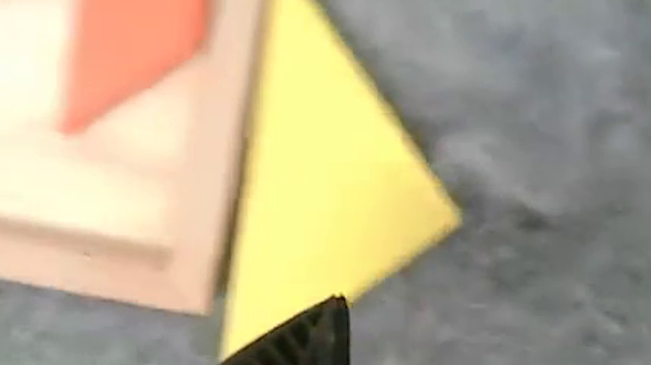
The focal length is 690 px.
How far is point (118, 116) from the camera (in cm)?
15.5
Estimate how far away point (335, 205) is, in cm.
15.8
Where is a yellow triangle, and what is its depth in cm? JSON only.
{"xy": [344, 202], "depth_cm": 15.8}
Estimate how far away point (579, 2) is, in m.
0.17
